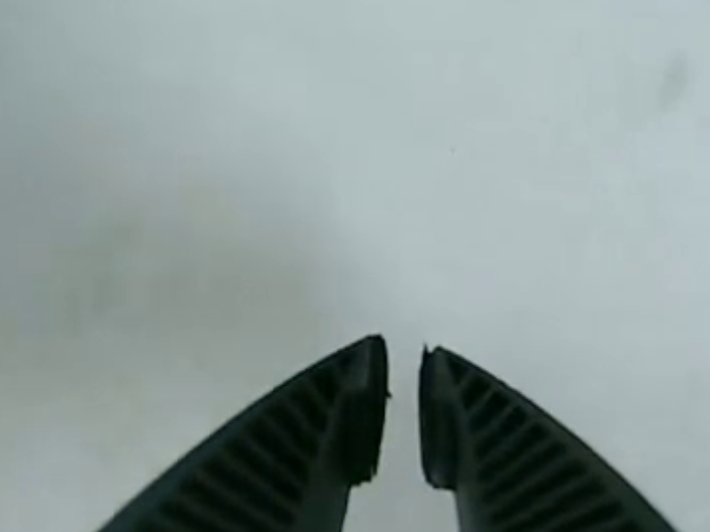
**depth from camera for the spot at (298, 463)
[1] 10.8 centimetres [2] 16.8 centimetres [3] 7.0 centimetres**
[1] 10.8 centimetres

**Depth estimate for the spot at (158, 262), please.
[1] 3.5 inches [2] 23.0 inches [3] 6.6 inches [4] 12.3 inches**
[3] 6.6 inches

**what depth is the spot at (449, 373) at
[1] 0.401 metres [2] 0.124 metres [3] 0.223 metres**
[2] 0.124 metres

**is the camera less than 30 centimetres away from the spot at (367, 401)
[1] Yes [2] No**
[1] Yes

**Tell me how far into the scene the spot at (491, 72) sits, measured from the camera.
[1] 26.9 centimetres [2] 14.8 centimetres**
[2] 14.8 centimetres

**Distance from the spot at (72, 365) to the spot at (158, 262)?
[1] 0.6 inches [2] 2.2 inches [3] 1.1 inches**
[3] 1.1 inches

